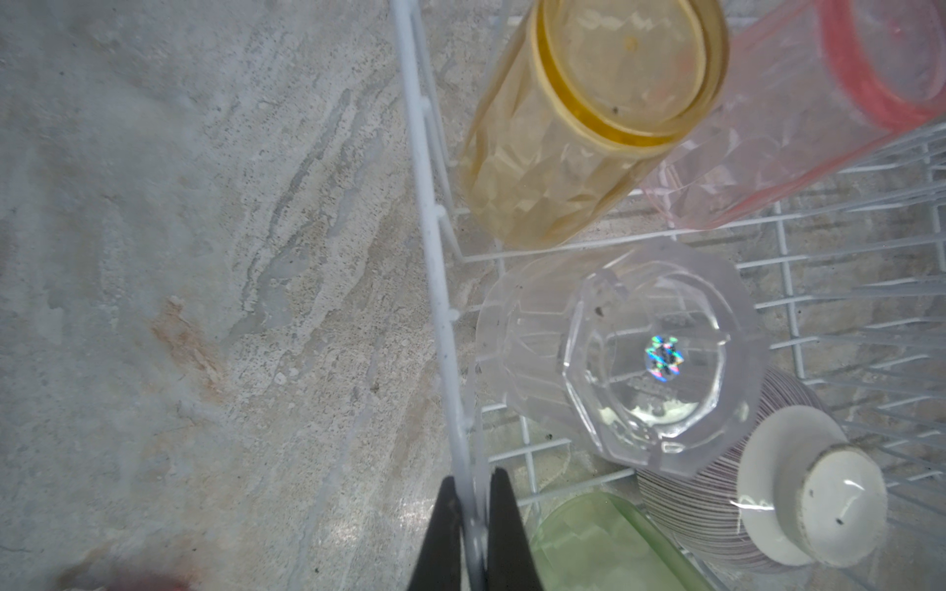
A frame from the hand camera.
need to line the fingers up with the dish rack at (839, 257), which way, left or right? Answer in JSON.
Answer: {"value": "right"}
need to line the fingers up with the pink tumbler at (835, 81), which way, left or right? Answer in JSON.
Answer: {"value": "right"}
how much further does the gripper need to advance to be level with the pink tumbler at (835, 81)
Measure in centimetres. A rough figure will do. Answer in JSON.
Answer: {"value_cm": 7}
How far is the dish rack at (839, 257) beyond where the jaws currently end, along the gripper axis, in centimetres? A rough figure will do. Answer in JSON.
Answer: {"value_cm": 18}
